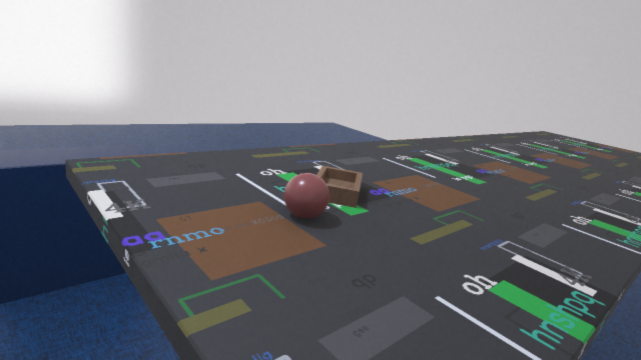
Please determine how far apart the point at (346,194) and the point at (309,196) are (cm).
9.9 centimeters
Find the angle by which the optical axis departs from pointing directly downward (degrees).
72°
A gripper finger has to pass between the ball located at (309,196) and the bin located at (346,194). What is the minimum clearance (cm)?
3.6 centimeters
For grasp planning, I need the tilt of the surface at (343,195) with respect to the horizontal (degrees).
90°
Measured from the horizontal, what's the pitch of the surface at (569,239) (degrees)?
0°
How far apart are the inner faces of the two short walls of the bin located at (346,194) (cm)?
7.8 centimeters
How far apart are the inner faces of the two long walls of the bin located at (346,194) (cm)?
5.0 centimeters
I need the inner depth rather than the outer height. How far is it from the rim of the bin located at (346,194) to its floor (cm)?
1.6 centimeters
